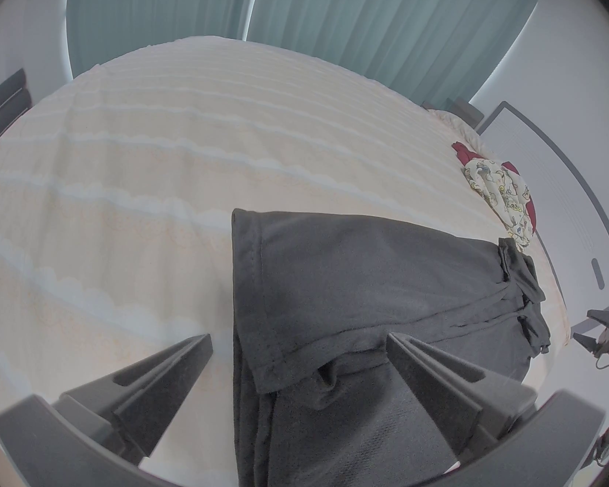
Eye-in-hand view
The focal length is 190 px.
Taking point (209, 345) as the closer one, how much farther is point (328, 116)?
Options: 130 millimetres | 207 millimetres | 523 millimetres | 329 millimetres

207 millimetres

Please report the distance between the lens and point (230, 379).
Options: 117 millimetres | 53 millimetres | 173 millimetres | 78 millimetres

78 millimetres

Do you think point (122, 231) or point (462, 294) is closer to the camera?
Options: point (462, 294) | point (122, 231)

point (122, 231)

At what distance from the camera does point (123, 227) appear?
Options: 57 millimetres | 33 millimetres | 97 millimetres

97 millimetres

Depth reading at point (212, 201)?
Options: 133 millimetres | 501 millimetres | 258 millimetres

133 millimetres

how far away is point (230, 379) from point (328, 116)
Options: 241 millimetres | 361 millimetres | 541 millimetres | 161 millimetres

361 millimetres

